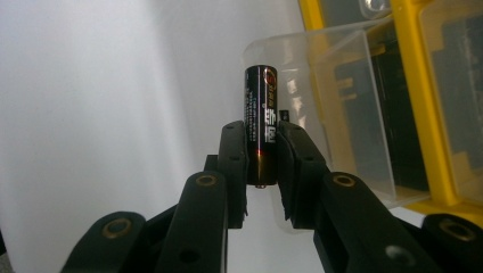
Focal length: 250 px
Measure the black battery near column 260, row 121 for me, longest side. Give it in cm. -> Roughly 5.1 cm.
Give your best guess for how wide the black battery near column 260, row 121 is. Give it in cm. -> Roughly 1.3 cm.
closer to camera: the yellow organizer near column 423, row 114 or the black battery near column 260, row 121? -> The black battery.
